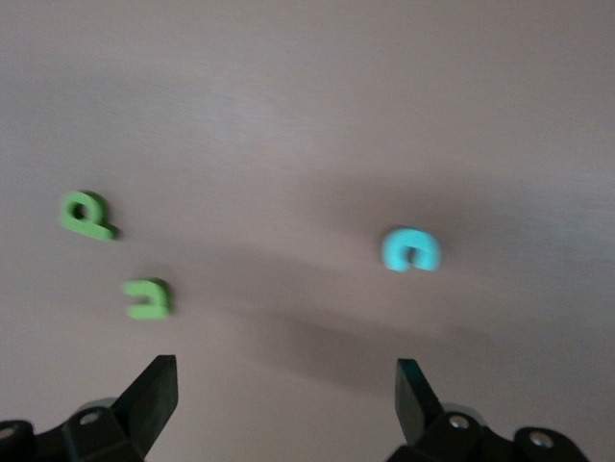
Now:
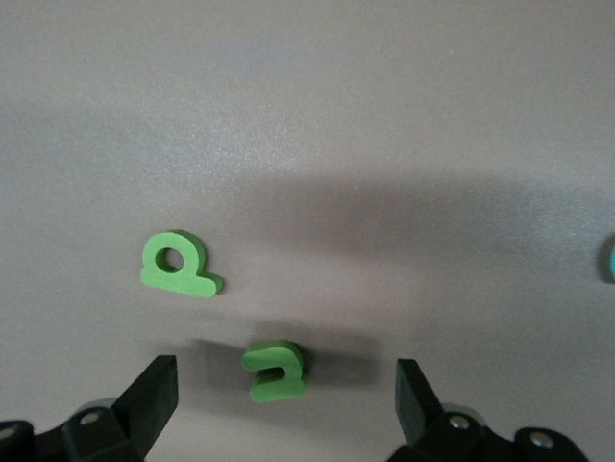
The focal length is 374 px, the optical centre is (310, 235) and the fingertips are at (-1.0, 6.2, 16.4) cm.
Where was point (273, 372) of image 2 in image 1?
[144, 298]
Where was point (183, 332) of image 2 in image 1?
[82, 262]
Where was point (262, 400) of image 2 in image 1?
[137, 317]
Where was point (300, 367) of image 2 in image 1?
[164, 297]
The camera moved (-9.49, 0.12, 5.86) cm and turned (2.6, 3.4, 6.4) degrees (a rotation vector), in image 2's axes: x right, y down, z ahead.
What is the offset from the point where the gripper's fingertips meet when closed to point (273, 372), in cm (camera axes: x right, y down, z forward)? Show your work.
Same point in image 1: (144, 298)
Lens distortion: small
Without the rotation = (144, 298) rotated by (-2.6, -3.4, -6.4) degrees = (124, 338)
Shift in x = 124 - 273 = -149 px
Pixels from centre = 124 - 310 = -186 px
Depth = (focal length * move right - pixels from centre * move ahead) / shift = (374 * (-9.49) - (-186) * 5.86) / (-149) = (-3549.26 - (-1089.96)) / (-149) = -2459.3 / (-149) = 16.5 cm
Right of the camera = (x - centre x) * depth / focal length = (273 - 310) * 16.5 / 374 = -1.6 cm
Down from the camera = (y - centre y) * depth / focal length = (372 - 235) * 16.5 / 374 = 6.0 cm
From the fingertips = (right, down, depth) - fingertips = (-1.6, 6.0, 16.5) - (-1.0, 6.2, 16.4) = (-0.6, -0.2, 0.1) cm
Between the fingers? yes
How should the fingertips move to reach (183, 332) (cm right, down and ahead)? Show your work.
Same point in image 1: (82, 262)
Lens distortion: small
Without the rotation = (82, 262) rotated by (-2.6, -3.4, -6.4) degrees = (55, 308)
Shift in x = 55 - 183 = -128 px
Pixels from centre = 55 - 310 = -255 px
Depth = (focal length * move right - pixels from centre * move ahead) / shift = (374 * (-9.49) - (-255) * 5.86) / (-128) = (-3549.26 - (-1494.3)) / (-128) = -2054.96 / (-128) = 16.1 cm
Right of the camera = (x - centre x) * depth / focal length = (183 - 310) * 16.1 / 374 = -5.5 cm
Down from the camera = (y - centre y) * depth / focal length = (332 - 235) * 16.1 / 374 = 4.2 cm
From the fingertips = (right, down, depth) - fingertips = (-5.5, 4.2, 16.1) - (-1.0, 6.2, 16.4) = (-4.5, -2.0, -0.3) cm
Between the fingers? no
